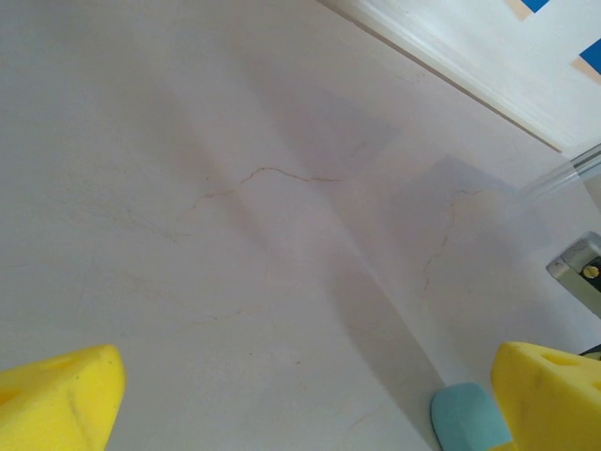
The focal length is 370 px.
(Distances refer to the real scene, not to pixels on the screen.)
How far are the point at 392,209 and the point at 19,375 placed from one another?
283 millimetres

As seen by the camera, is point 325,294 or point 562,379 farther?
point 325,294

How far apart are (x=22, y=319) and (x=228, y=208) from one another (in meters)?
0.115

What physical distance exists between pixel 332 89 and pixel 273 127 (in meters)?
0.110

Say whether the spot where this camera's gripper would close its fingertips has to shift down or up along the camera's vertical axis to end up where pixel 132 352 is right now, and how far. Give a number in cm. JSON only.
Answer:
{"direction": "down", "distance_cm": 2.1}

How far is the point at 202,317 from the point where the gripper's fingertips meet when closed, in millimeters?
103

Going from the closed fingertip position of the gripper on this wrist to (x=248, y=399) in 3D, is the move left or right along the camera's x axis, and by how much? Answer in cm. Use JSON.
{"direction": "left", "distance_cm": 2.7}

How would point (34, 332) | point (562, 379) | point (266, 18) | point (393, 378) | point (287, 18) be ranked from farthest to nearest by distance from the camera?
point (287, 18)
point (266, 18)
point (393, 378)
point (34, 332)
point (562, 379)

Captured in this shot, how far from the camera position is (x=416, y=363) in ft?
0.807

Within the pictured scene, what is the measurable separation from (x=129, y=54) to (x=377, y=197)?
8.38 inches

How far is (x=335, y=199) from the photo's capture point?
0.283m

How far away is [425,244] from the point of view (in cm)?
32.0

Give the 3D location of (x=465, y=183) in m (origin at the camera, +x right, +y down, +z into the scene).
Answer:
(0.190, -0.048, 0.424)

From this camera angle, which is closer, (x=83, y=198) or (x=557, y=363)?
(x=557, y=363)

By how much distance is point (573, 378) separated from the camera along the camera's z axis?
7.0 cm

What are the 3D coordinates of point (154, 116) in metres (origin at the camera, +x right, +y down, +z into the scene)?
(-0.091, -0.067, 0.228)

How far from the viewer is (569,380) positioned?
0.069 metres

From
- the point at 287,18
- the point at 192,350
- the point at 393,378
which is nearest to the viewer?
the point at 192,350

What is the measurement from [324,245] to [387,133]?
0.181 m

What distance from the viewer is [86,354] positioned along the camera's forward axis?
84 mm

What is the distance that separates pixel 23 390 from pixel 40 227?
0.381ft

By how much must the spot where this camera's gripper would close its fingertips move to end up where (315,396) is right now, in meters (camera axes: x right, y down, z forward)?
(0.006, 0.056, 0.102)

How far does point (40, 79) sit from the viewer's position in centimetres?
19.8

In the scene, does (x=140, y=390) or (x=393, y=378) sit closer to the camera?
(x=140, y=390)

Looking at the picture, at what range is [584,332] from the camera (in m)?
0.406

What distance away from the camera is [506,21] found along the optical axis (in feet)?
1.694

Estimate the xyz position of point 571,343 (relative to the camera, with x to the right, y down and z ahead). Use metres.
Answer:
(0.278, 0.122, 0.376)
